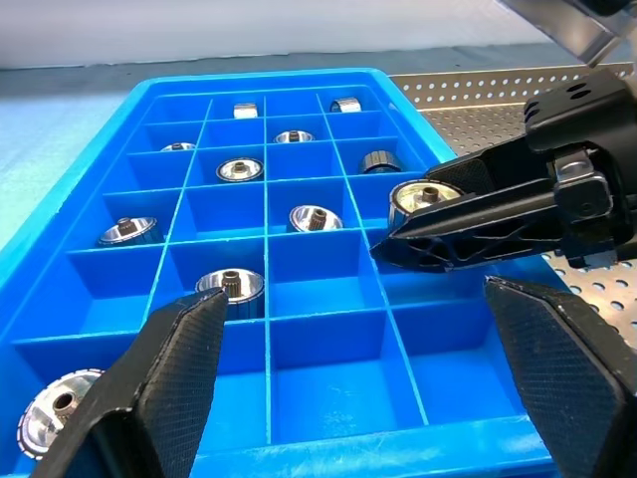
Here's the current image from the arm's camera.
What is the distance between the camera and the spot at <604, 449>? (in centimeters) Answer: ~6.3 centimeters
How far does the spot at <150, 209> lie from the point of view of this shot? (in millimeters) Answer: ~237 millimeters
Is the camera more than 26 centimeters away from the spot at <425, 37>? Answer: Yes
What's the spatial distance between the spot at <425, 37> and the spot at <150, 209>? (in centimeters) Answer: ~53.3 centimeters
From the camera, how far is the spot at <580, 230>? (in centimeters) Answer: ~12.2 centimeters
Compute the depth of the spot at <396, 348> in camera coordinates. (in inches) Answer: ~6.0 inches
